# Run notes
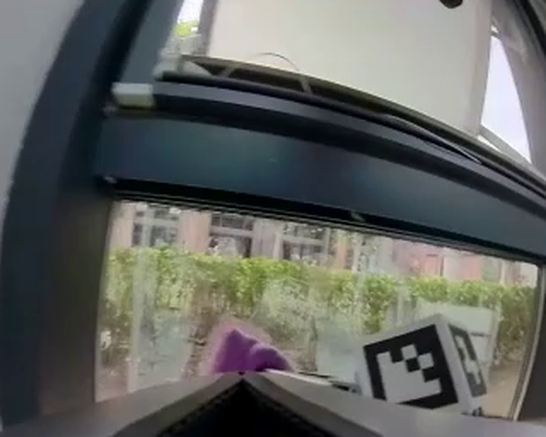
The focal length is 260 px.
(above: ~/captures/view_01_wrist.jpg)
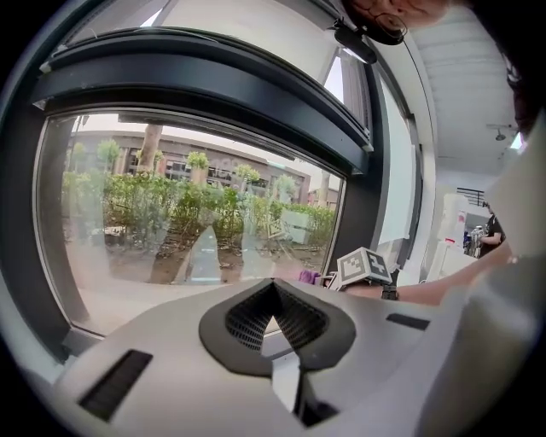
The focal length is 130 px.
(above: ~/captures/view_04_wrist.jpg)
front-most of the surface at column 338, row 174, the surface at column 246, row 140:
surface at column 246, row 140
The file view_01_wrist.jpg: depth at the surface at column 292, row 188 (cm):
23.1
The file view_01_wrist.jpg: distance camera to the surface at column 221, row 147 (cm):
21.8
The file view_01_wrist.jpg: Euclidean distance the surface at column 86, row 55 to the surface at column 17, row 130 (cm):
8.0
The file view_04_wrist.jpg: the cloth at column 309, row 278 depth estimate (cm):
34.3
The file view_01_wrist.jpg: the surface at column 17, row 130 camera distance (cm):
13.2
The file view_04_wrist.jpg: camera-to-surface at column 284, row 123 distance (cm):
18.0
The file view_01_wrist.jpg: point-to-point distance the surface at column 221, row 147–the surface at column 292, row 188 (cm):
7.2
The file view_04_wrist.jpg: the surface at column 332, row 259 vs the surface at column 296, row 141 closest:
surface at column 296, row 141
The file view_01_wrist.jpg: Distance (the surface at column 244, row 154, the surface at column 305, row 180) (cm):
5.9
